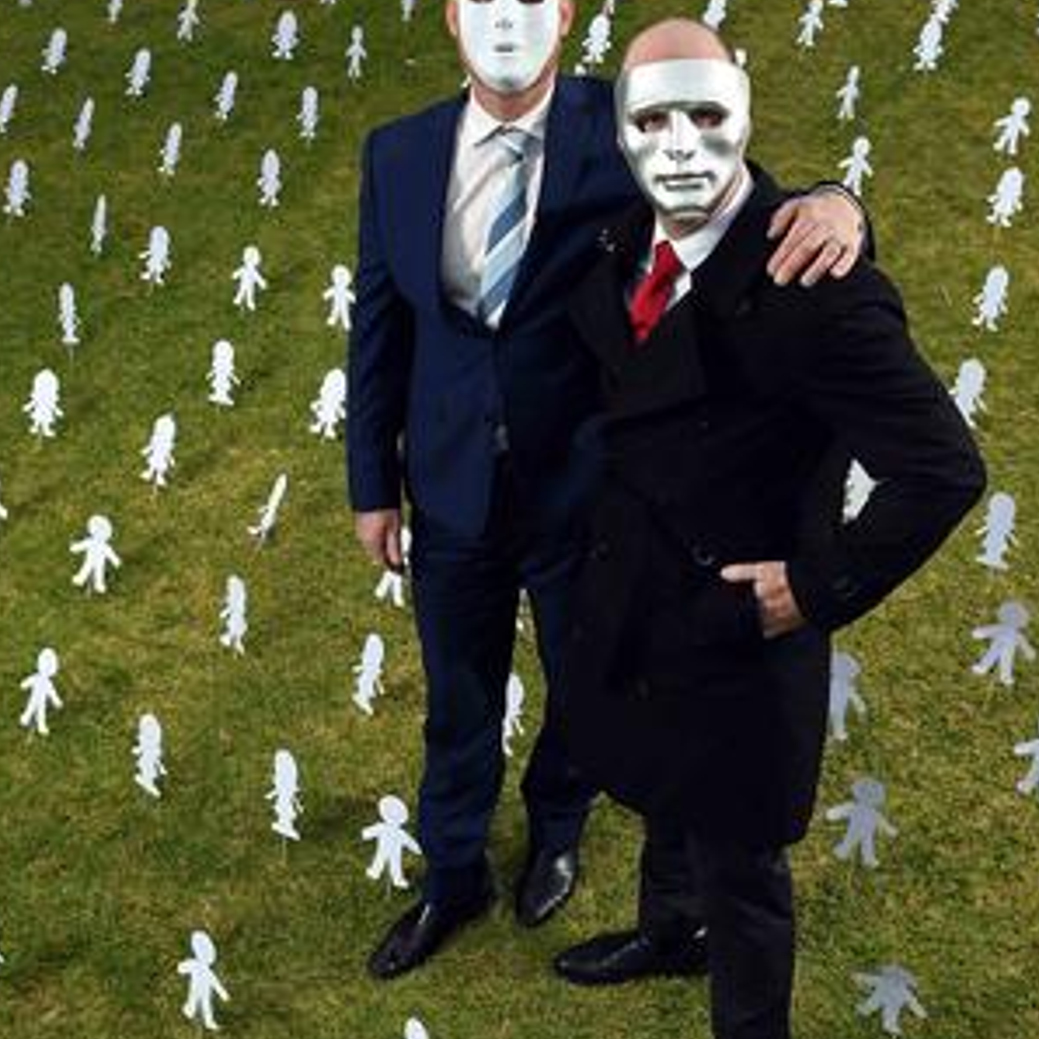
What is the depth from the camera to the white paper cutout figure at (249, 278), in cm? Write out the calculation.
Opposite edges: (248, 244), (249, 312)
Physical size across the line of sight ≈ 28.4 cm
Apparent size = √((249 − 248)² + (312 − 244)²) = 68 px
Focal length ≈ 1780 px
Distance = focal length × physical size / apparent size = 1780 × 28.4 / 68 = 743.4 cm
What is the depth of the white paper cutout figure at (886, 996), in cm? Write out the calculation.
Opposite edges: (891, 964), (891, 1036)
Physical size across the line of sight ≈ 17.2 cm
Apparent size = 1036 − 964 = 72 px
Distance = focal length × physical size / apparent size = 1780 × 17.2 / 72 = 425.2 cm
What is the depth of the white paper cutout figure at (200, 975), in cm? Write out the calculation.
Opposite edges: (197, 930), (209, 1031)
Physical size across the line of sight ≈ 25.3 cm
Apparent size = √((209 − 197)² + (1031 − 930)²) = 102 px
Distance = focal length × physical size / apparent size = 1780 × 25.3 / 102 = 441.5 cm
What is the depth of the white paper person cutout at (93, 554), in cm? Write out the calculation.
Opposite edges: (95, 513), (97, 594)
Physical size across the line of sight ≈ 27.0 cm
Apparent size = √((97 − 95)² + (594 − 513)²) = 81 px
Distance = focal length × physical size / apparent size = 1780 × 27.0 / 81 = 593.3 cm
